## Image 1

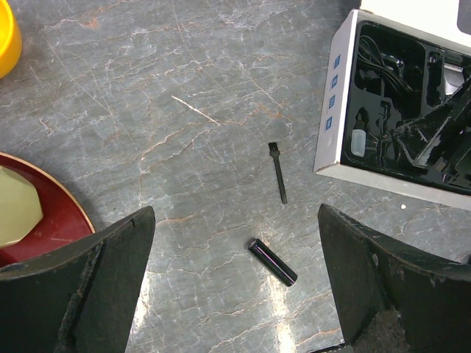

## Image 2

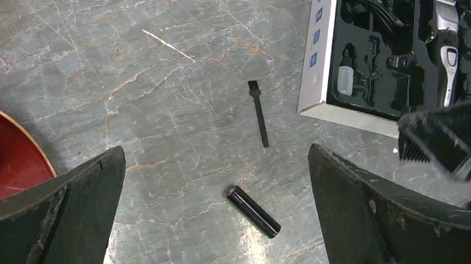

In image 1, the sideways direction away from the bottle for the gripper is left.
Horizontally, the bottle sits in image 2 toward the right.
